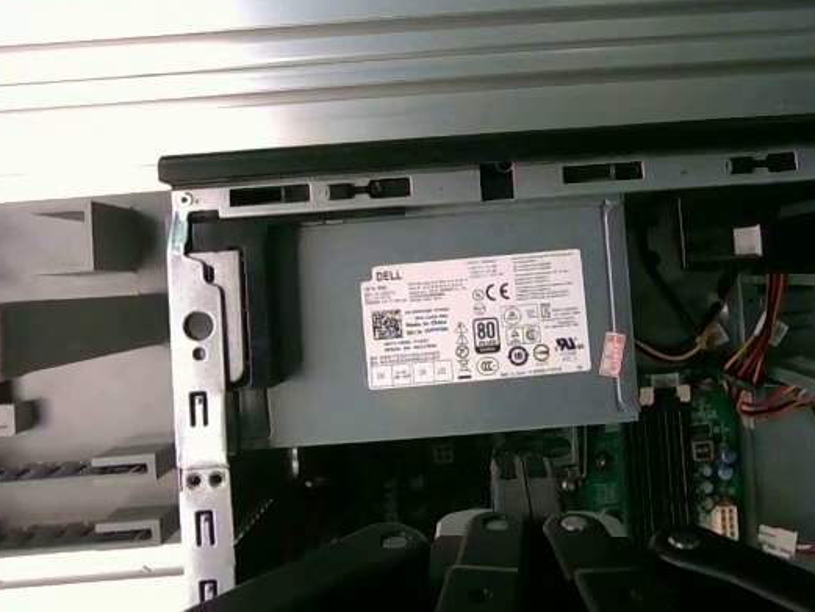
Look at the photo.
Operator: If the image is cropped to the columns between its right edge and the white sticker at <474, 318>'s center, is the small pink sticker at <613, 346>'s center inside the crop?
Robot: yes
Operator: If a sheet were pulled sideways across the picture so it covered the white sticker at <474, 318> before the small pink sticker at <613, 346>, which side would it come from, left or right?
Robot: left
